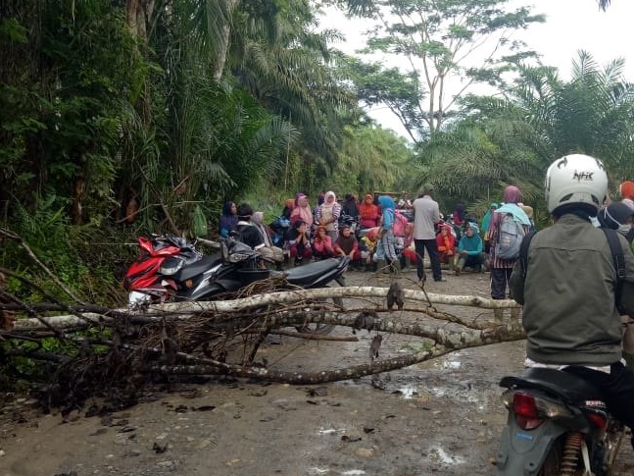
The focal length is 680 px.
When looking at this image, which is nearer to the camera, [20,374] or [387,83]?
[20,374]

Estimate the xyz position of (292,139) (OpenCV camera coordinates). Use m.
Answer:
(-0.59, -2.47, 17.24)

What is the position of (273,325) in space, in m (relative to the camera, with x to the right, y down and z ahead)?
(-0.36, 0.76, 5.95)

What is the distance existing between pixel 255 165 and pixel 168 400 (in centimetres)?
913

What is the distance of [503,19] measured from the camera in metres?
31.4

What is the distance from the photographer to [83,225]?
365 inches

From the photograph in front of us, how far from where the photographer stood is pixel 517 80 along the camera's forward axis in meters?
16.7

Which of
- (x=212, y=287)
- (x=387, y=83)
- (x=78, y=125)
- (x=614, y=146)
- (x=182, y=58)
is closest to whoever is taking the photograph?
(x=212, y=287)

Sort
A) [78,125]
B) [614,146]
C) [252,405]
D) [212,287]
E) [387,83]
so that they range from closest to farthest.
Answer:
1. [252,405]
2. [212,287]
3. [78,125]
4. [614,146]
5. [387,83]

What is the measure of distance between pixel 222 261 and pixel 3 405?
2250 mm

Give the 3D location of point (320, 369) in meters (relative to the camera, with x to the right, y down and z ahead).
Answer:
(0.05, 1.27, 6.58)

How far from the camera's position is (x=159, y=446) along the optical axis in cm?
447

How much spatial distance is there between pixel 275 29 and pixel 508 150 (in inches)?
256

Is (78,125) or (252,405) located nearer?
(252,405)

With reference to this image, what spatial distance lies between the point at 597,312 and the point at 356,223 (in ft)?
40.8

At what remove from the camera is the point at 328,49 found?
26.4m

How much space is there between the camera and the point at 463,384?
5.79 m

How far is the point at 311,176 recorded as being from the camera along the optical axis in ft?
81.5

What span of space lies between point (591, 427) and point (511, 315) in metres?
4.64

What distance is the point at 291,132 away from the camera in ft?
53.4

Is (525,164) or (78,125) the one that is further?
(525,164)

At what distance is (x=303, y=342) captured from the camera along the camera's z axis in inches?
282

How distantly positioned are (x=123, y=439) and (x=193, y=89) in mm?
7870
